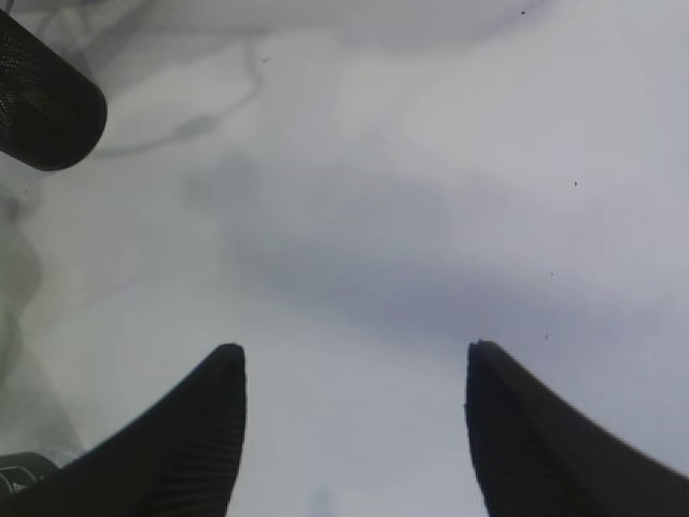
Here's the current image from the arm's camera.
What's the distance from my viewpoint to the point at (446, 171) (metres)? Its depth is about 0.329m.
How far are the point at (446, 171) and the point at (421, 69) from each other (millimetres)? Estimated: 76mm.
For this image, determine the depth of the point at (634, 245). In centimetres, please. It's roughly 29.2cm from the lens.
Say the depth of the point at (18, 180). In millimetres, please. Somewhere near 411mm.
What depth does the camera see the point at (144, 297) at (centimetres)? About 35.6cm.
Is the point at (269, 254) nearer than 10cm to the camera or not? Nope.
